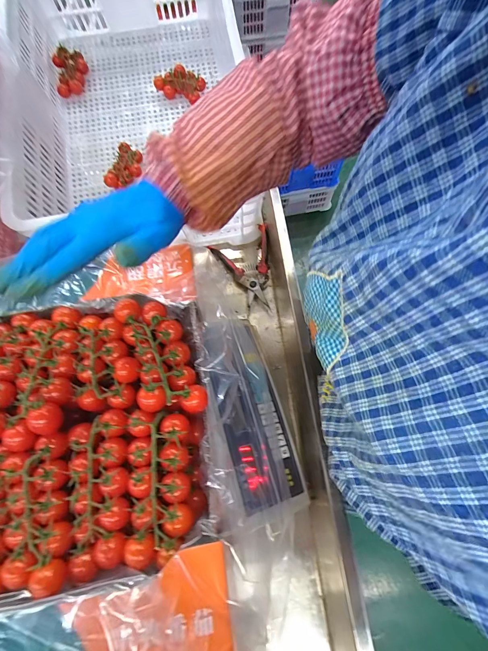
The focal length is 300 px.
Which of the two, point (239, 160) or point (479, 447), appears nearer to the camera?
point (479, 447)

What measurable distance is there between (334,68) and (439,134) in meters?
0.138

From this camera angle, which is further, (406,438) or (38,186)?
(38,186)

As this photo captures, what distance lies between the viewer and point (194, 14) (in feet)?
2.457

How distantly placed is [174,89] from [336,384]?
78.7 centimetres

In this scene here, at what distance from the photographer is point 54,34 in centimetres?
72.8

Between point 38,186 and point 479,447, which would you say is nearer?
point 479,447

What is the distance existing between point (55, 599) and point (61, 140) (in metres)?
0.765

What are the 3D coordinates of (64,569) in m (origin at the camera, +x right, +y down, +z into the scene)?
(-0.151, 0.205, 0.255)

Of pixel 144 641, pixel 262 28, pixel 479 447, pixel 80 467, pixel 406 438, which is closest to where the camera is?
pixel 479 447

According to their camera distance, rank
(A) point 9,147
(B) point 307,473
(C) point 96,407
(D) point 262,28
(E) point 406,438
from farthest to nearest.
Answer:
1. (D) point 262,28
2. (A) point 9,147
3. (B) point 307,473
4. (C) point 96,407
5. (E) point 406,438

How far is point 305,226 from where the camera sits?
1.674 meters

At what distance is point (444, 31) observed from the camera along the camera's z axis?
0.535 feet

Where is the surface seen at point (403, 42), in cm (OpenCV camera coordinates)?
(10.6, -18.9, 20.3)

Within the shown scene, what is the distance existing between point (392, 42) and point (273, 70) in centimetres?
11.2

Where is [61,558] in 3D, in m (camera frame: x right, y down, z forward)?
(-0.156, 0.199, 0.260)

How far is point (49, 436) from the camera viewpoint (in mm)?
287

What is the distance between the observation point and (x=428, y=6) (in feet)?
0.609

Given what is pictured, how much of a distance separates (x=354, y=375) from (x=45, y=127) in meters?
0.744

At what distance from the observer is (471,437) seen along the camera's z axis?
13.0 centimetres

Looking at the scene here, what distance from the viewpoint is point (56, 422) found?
0.288m

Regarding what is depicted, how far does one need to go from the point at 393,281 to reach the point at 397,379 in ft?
0.193

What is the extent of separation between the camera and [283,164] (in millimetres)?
307
